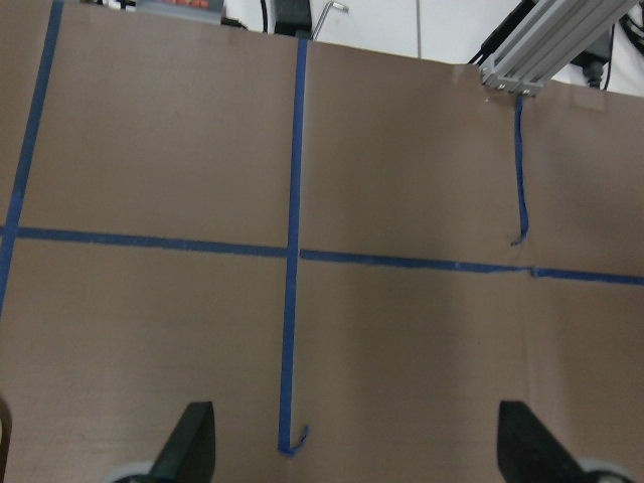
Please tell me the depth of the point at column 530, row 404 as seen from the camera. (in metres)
0.452 m

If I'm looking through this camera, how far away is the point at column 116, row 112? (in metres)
0.435 m

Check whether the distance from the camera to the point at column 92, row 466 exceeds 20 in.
No

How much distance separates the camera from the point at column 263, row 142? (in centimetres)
45.8 cm

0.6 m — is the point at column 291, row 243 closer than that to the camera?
Yes

